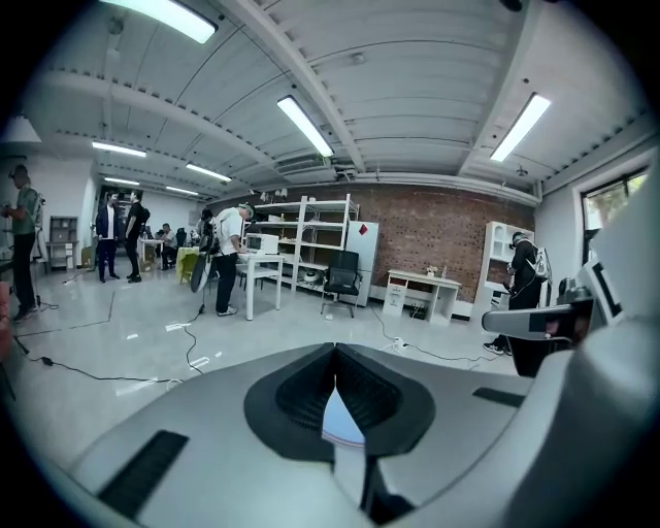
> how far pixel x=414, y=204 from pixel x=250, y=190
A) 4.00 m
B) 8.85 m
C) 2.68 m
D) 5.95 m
A)
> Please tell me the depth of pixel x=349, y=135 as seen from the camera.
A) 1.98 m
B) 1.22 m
A)
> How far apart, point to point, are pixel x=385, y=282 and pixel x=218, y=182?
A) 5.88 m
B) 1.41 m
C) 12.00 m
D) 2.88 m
A)
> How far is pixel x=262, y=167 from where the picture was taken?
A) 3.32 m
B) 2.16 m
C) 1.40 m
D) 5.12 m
A)
